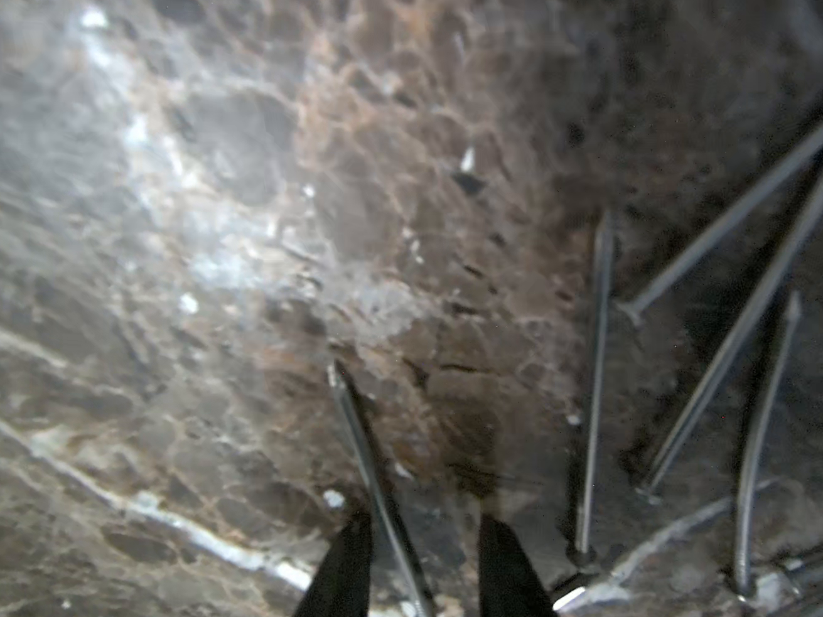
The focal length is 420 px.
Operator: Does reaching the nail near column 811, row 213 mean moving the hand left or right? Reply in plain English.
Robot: From what I can see, right.
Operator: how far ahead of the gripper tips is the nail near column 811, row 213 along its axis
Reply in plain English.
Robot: Roughly 7 millimetres ahead of the tips.
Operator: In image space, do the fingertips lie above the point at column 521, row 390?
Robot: No.
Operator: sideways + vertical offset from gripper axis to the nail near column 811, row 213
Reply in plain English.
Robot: Shift 65 millimetres right and 68 millimetres up.
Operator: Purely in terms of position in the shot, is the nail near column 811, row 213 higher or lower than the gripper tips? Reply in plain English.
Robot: In the shot, the nail near column 811, row 213 appears higher than the gripper tips.
